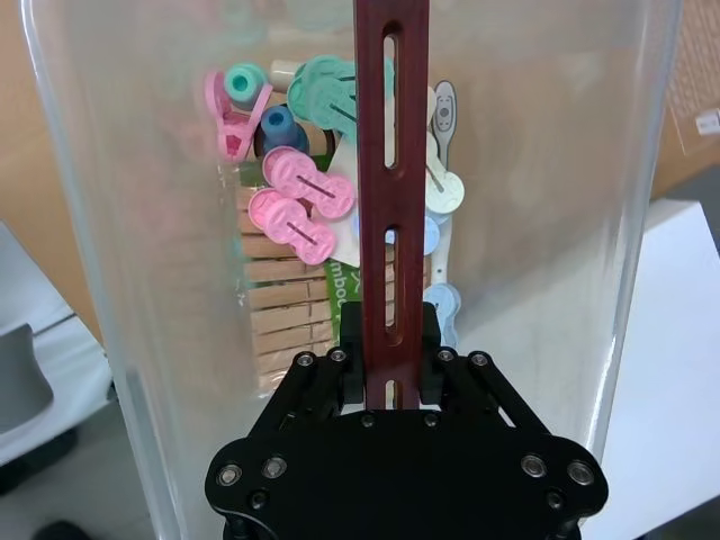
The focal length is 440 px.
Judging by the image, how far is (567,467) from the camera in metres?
0.107

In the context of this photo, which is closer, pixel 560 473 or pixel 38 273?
pixel 560 473

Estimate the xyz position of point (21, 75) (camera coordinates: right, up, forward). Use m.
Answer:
(-0.266, 0.155, 0.347)

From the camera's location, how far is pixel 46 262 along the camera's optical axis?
0.382m

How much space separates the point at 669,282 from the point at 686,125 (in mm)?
147

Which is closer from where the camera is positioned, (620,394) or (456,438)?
(456,438)

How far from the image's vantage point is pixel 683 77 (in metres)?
0.393

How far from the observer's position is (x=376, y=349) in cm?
15.6

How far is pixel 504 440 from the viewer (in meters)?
0.115

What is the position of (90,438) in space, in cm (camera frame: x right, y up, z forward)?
(-59.2, -37.1, 96.8)

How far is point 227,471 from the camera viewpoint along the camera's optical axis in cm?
11.1

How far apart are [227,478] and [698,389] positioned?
0.495 meters

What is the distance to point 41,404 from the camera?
40.9 cm

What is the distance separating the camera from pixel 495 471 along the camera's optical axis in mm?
106

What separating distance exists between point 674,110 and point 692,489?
38.6 cm

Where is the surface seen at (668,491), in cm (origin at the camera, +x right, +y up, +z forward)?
(32.5, -23.0, 45.7)

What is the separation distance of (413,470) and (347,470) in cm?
1.6

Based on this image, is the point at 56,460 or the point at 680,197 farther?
the point at 56,460

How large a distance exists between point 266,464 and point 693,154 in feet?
1.577

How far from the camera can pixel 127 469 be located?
0.994m

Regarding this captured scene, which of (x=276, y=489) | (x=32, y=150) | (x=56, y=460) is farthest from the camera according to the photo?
(x=56, y=460)

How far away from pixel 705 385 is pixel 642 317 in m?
0.107

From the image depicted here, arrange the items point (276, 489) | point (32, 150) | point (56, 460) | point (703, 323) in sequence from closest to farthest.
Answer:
point (276, 489), point (32, 150), point (703, 323), point (56, 460)
